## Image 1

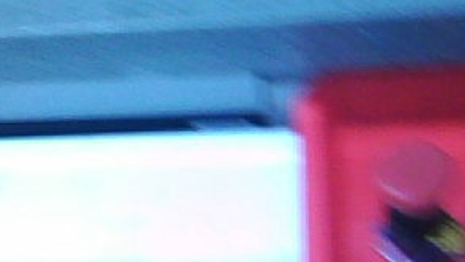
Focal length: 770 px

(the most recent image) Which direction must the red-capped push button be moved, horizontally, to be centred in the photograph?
left
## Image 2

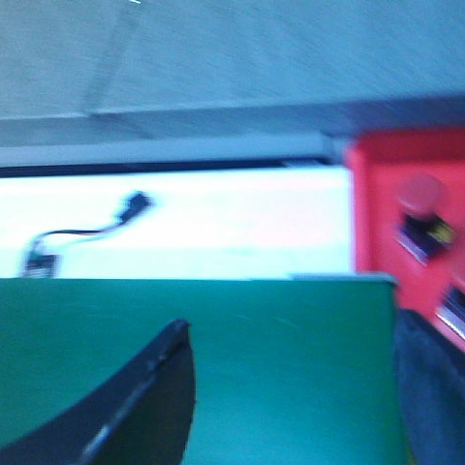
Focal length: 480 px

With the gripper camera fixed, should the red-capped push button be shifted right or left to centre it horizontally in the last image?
left
